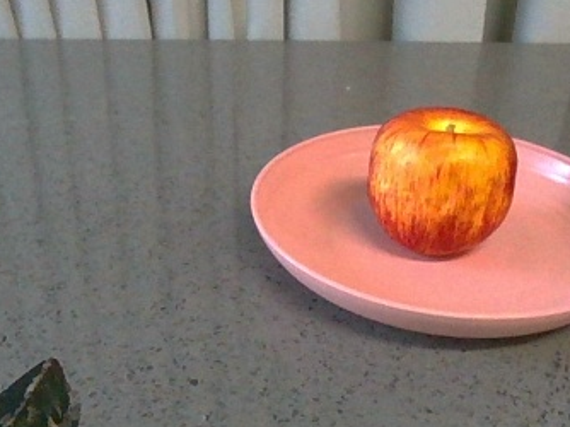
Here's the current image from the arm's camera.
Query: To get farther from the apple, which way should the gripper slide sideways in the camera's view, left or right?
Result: Left.
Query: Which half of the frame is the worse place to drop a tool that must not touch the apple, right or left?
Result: Right.
